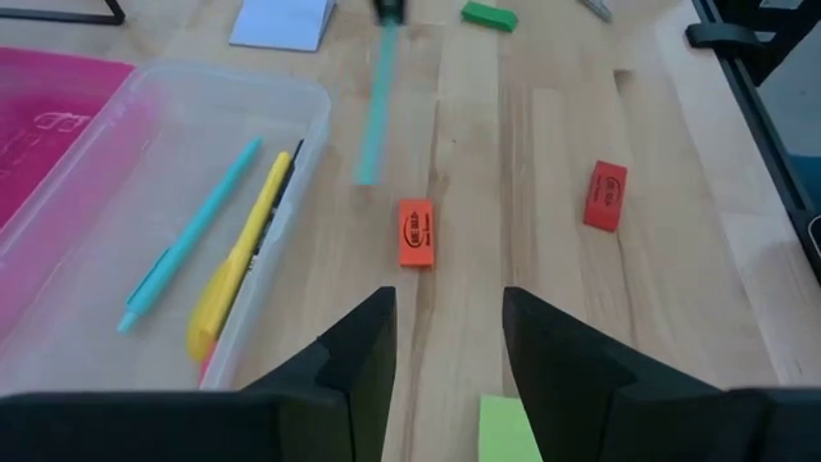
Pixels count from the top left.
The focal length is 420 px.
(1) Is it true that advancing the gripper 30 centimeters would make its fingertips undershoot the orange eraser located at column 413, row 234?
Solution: no
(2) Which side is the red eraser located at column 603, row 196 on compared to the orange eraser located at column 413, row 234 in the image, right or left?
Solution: right
